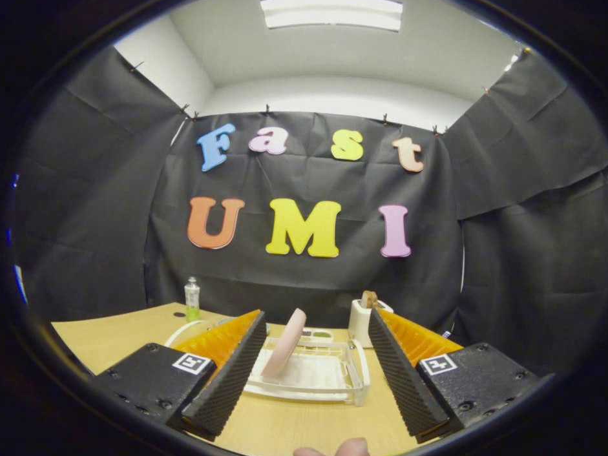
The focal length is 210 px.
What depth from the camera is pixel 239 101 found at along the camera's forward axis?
1.32 metres

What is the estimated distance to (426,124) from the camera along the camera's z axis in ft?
3.79

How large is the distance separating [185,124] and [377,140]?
1.29 metres

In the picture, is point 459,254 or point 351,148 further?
point 351,148

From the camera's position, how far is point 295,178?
3.420 feet

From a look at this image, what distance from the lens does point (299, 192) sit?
1.03 meters

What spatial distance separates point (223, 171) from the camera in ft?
3.44

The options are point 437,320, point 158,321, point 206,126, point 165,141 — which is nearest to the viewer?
point 158,321

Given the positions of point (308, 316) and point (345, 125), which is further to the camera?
point (345, 125)

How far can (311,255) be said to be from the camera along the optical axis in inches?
37.61

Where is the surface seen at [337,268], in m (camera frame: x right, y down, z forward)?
(0.153, 0.214, 0.937)

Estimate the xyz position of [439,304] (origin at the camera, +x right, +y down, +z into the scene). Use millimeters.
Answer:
(705, 463, 851)

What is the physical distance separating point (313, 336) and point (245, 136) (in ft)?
4.02

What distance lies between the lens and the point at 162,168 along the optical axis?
3.327 feet

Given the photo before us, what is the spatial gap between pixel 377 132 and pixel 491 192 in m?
0.80

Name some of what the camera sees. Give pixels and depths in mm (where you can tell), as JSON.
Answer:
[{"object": "pink plate", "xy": [286, 343]}, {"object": "brown spoon handle", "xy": [369, 298], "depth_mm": 674}, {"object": "wooden table", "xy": [115, 335]}, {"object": "clear plastic dish rack", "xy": [315, 375]}]

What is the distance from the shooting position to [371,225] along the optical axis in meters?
0.99

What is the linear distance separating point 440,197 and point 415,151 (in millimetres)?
374
